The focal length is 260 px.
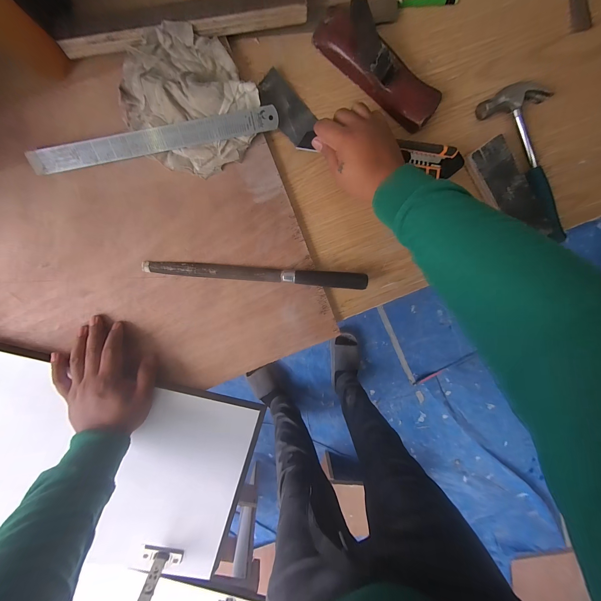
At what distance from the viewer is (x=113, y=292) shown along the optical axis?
0.377 metres

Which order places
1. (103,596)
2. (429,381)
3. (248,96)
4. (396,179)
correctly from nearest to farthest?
(396,179) → (248,96) → (103,596) → (429,381)

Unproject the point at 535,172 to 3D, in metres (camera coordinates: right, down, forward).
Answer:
(0.365, -0.199, 0.396)

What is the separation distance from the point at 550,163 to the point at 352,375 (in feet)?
2.739

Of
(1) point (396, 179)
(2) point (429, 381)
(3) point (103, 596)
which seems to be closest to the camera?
(1) point (396, 179)

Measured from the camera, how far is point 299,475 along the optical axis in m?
0.631

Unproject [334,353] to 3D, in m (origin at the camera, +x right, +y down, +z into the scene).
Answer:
(0.136, 0.214, 1.026)

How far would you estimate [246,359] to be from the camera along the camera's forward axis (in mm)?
408

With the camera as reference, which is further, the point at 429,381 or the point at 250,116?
the point at 429,381

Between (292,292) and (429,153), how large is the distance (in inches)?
11.21

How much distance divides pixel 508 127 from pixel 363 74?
0.239 m

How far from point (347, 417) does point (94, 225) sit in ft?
2.854

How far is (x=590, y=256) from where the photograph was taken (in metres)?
1.134

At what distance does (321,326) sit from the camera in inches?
15.94

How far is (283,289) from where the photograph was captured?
1.291 feet

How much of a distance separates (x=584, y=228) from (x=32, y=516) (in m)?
1.833

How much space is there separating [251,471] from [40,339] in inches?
38.99

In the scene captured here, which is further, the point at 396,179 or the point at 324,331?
the point at 324,331

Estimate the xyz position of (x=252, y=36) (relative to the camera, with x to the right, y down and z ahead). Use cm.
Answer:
(-6.6, -36.4, 35.2)

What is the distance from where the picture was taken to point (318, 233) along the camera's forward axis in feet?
1.317

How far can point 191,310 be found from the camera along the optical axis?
38.8 cm

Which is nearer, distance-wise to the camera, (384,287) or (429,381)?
(384,287)

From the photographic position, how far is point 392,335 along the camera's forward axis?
1.079 m
